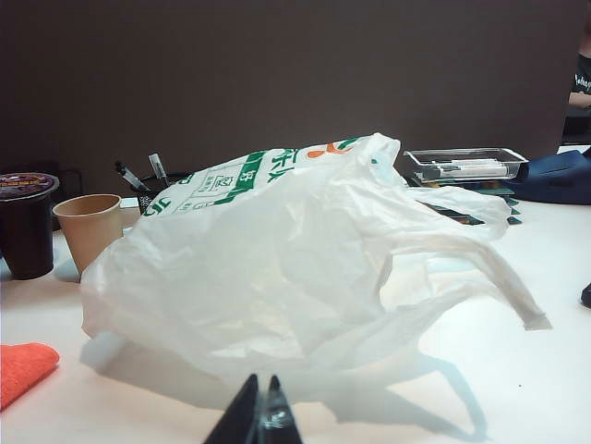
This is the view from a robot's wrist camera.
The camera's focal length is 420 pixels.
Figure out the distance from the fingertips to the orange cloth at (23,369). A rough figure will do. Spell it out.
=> Thirty-four centimetres.
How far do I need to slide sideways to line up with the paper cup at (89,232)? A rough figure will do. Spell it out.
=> Twenty-four centimetres to the left.
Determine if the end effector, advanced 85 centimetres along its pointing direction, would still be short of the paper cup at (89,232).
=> No.
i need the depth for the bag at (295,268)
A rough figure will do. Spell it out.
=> Thirty-one centimetres.
